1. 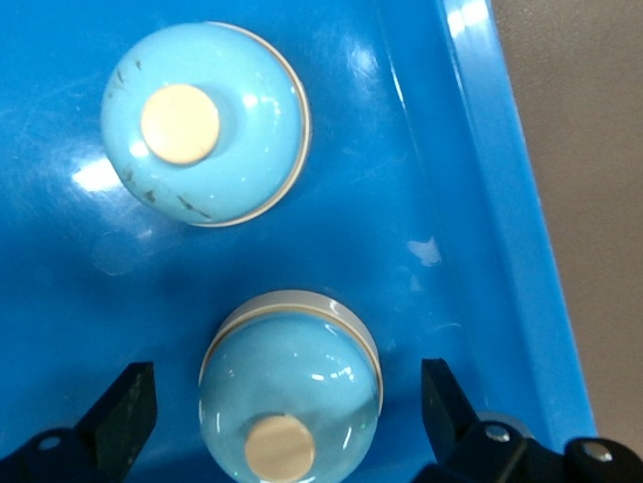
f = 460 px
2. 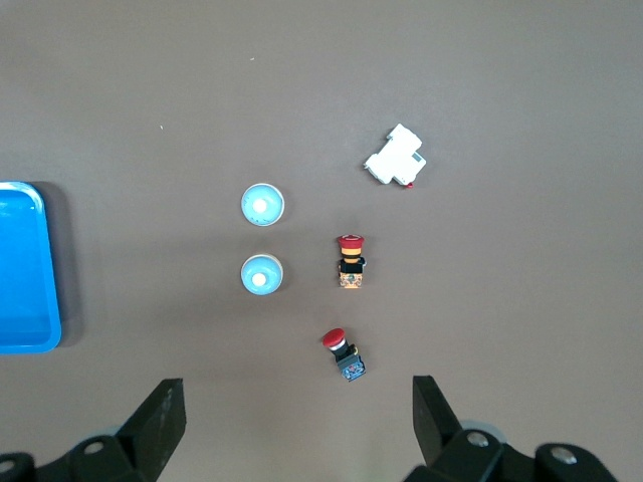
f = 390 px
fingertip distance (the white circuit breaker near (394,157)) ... 0.436 metres.
